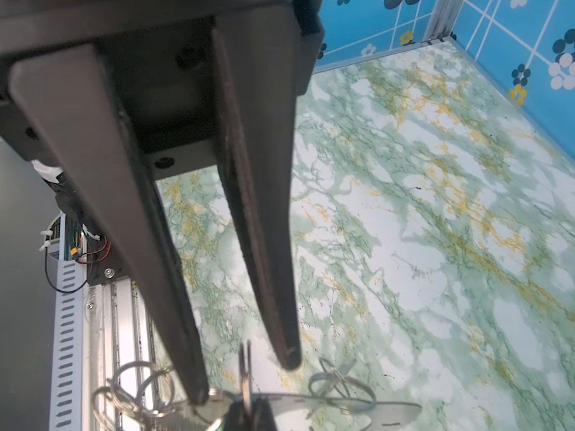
From the camera, how far is point x=510, y=110? Answer in cm.
70.6
From the camera, how far is the slotted metal rail at pixel x=68, y=404? Answer in cm.
39.4
From the camera, how far is point x=359, y=363? Answer in cm.
45.1
From the camera, how far is point x=480, y=339? Answer in cm.
47.7
From the camera, how far is point x=161, y=248? Answer in cm.
9.2
From the camera, how far is point x=100, y=111? Answer in cm.
9.0
Please tell me the depth of point x=279, y=311 as seen from the camera. Answer in cm.
10.2
Give me the depth of point x=71, y=315. Answer in cm.
45.2
